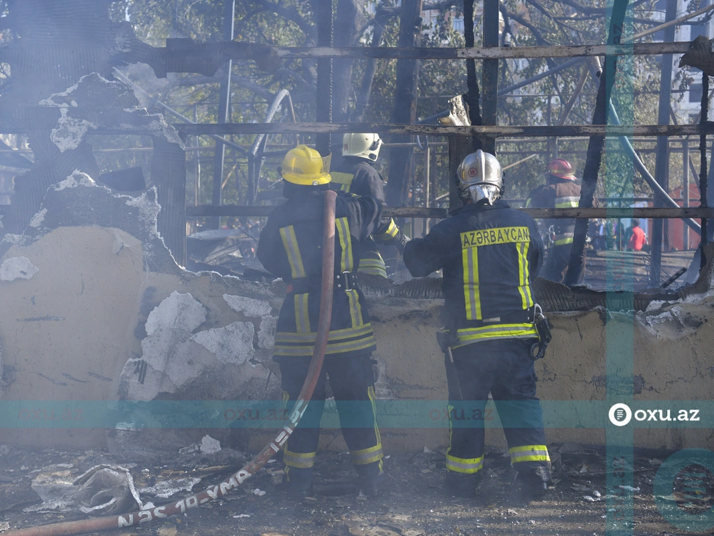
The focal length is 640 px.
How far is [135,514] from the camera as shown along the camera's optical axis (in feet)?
9.66

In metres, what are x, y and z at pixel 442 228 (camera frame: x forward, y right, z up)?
(3.30, 0.44, 0.20)

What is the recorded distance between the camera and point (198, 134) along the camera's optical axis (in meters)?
3.99

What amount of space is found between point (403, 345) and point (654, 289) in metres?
1.66

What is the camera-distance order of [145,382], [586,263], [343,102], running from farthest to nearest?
[586,263] → [343,102] → [145,382]

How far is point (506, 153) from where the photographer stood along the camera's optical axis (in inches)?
377

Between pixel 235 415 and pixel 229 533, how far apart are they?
94cm

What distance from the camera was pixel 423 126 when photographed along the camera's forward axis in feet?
12.1

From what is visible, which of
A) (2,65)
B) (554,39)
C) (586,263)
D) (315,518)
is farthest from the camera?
(554,39)

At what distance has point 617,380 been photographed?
3750 millimetres

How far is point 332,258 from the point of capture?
3250 millimetres

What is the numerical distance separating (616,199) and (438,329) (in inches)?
233

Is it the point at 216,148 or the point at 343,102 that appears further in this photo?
the point at 216,148

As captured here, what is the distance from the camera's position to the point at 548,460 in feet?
10.4

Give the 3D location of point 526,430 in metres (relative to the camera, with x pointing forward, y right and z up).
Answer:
(3.15, 0.83, -0.80)

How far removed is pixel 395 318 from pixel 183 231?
1.43 metres

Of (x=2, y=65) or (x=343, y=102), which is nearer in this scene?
(x=2, y=65)

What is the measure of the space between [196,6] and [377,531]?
13.9 meters

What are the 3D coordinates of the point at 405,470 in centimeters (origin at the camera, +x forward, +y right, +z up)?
(366, 28, -116)

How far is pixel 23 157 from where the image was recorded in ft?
38.6

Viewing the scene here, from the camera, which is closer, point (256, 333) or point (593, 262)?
point (256, 333)

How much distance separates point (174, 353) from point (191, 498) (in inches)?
38.3

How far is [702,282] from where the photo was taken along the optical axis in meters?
3.69
